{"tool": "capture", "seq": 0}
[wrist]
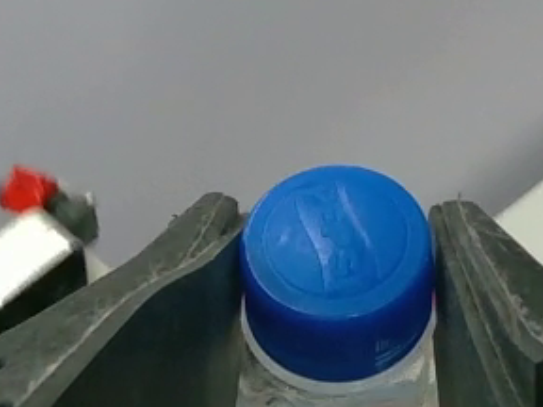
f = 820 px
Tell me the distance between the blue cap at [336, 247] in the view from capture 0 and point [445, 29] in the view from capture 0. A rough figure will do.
73cm
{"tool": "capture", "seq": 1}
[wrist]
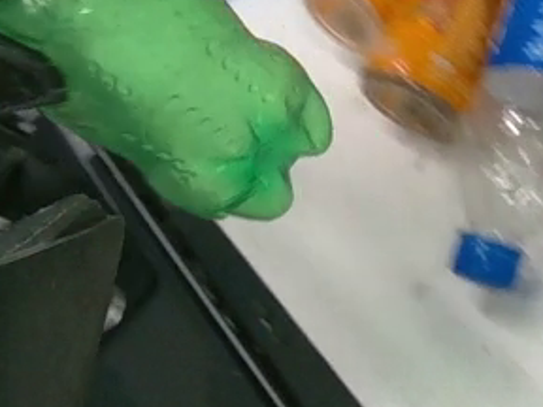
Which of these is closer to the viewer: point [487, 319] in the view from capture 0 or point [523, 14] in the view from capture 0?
point [487, 319] in the view from capture 0
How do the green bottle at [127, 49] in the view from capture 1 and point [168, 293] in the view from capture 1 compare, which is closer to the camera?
the green bottle at [127, 49] in the view from capture 1
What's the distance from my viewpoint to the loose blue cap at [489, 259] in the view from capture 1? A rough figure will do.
36cm
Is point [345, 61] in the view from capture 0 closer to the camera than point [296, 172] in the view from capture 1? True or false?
false
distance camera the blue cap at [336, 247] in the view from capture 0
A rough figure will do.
12cm
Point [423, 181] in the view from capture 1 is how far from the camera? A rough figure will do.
43cm
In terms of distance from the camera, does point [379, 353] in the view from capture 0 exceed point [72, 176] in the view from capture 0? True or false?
false
